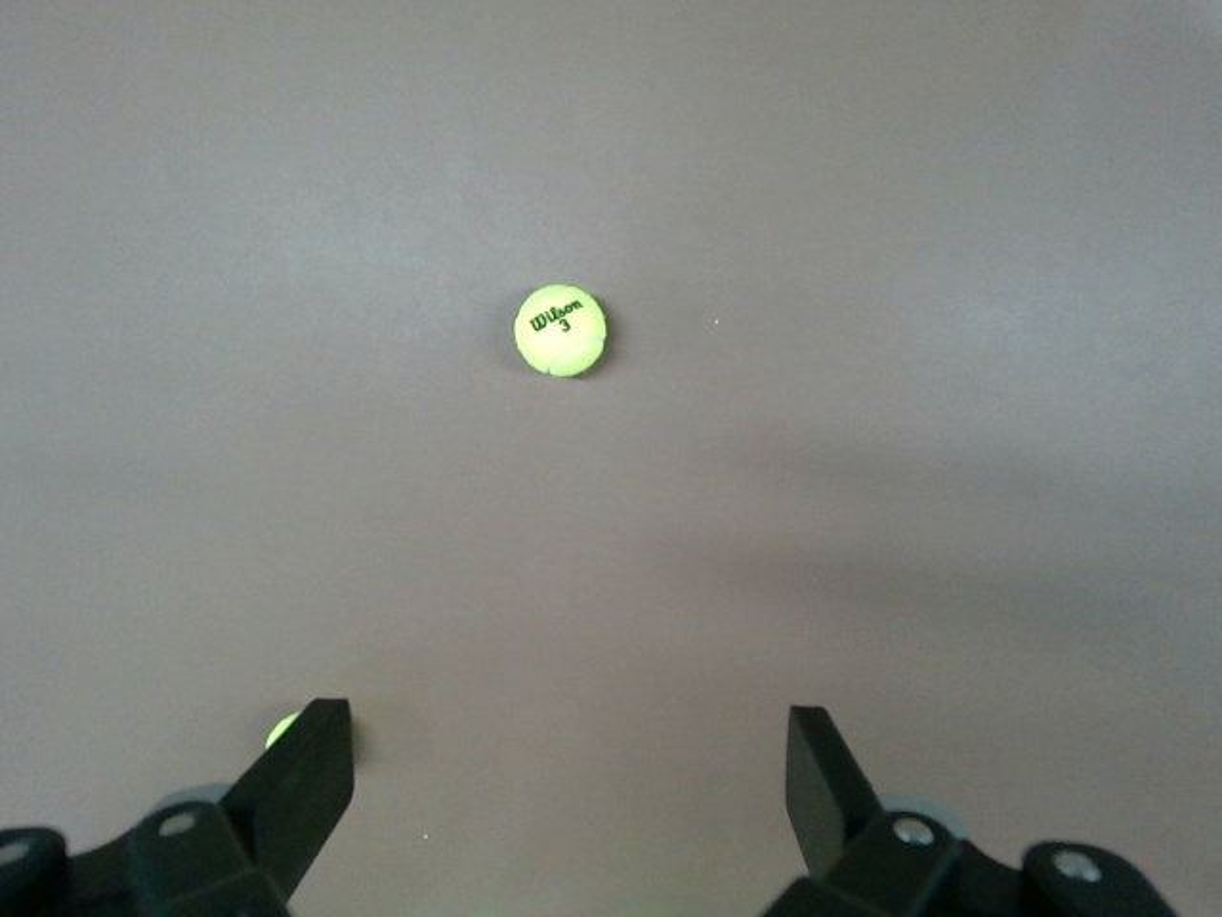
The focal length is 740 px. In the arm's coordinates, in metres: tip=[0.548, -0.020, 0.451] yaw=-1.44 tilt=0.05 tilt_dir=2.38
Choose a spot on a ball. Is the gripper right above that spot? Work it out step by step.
Ball: at (562, 331)
Spot straight below the gripper: (628, 474)
Gap right in the image ≈ -0.044 m
Gap up in the image ≈ 0.115 m
Image right, in the arm's axes = (cos(yaw), sin(yaw)) = (cos(-1.44), sin(-1.44)) = (0.130, -0.991)
Image up, in the arm's axes = (-sin(yaw), cos(yaw)) = (0.991, 0.130)
Move = gap right × image right + gap up × image up = -0.044 × (0.130, -0.991) + 0.115 × (0.991, 0.130) = (0.108, 0.059) m
Goal = tip + move = (0.548, -0.020) + (0.108, 0.059) = (0.656, 0.039) m
Distance to move = √(0.108² + 0.059²) = 0.123 m
Lined up (within 0.02 m)? 0.123 ≥ 0.02, so no
